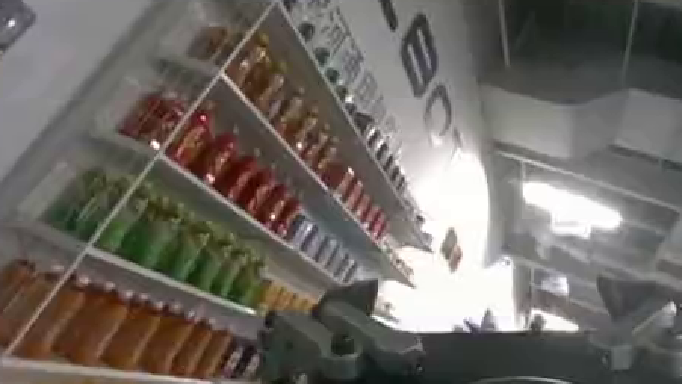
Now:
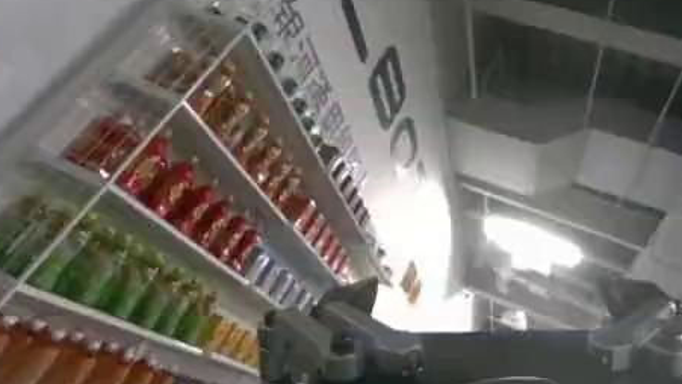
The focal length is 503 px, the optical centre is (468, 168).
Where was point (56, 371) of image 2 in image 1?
[127, 327]
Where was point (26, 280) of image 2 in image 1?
[94, 244]
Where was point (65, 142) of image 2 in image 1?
[118, 117]
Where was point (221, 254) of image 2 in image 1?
[266, 221]
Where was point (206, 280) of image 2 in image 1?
[254, 245]
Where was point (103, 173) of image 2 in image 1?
[155, 144]
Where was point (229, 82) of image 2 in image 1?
[263, 53]
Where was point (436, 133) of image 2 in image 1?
[470, 100]
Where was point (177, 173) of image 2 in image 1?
[221, 143]
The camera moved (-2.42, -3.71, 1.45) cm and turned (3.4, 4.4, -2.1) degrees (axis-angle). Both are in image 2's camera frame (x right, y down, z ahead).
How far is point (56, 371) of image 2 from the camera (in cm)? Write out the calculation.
In image 1: (127, 327)
Lens distortion: small
With the camera's turn undone = (127, 327) rotated by (-3.4, -4.4, 2.1) degrees = (52, 357)
Shift in y = 357 - 371 = -14 px
Pixels from centre = 357 - 168 = 189 px
Depth = (focal length · move down - pixels from centre · move ahead) / shift = (503 · (-3.71) - 189 · 1.45) / (-14) = (-1866.13 - 274.05) / (-14) = -2140.18 / (-14) = 152.9 cm
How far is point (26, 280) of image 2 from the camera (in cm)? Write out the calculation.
In image 1: (94, 244)
Lens distortion: small
With the camera's turn undone = (94, 244) rotated by (-3.4, -4.4, 2.1) degrees = (22, 265)
Shift in y = 265 - 280 = -15 px
Pixels from centre = 265 - 168 = 97 px
Depth = (focal length · move down - pixels from centre · move ahead) / shift = (503 · (-3.71) - 97 · 1.45) / (-15) = (-1866.13 - 140.65) / (-15) = -2006.78 / (-15) = 133.8 cm
